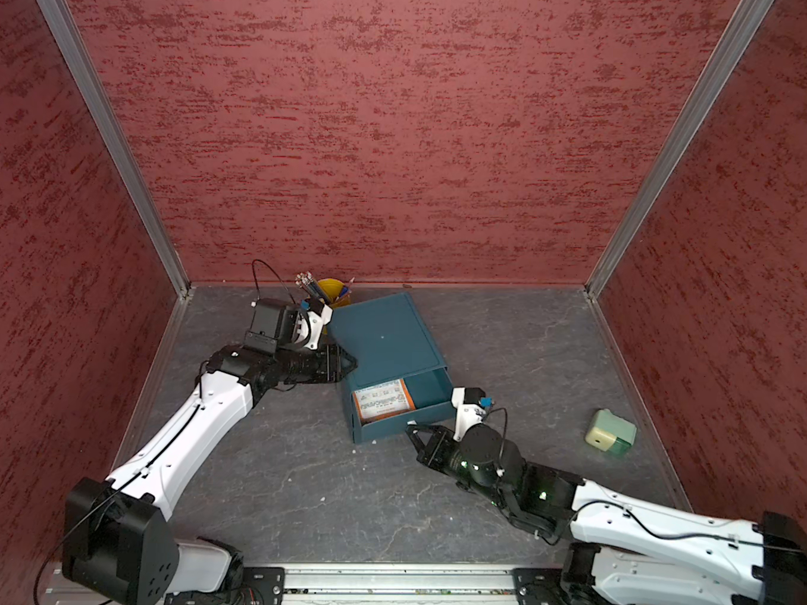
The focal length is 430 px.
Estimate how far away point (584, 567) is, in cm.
65.6
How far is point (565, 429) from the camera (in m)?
0.966
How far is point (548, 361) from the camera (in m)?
1.079
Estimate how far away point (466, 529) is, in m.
0.827
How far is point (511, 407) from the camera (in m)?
0.993
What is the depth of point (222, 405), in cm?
52.0
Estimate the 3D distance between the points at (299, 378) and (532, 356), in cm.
65.3
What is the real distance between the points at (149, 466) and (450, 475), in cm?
41.4
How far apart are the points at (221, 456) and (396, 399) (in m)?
0.402
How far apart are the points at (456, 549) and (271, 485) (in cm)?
38.0
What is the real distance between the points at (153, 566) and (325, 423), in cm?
55.5
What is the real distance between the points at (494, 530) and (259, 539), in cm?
44.7
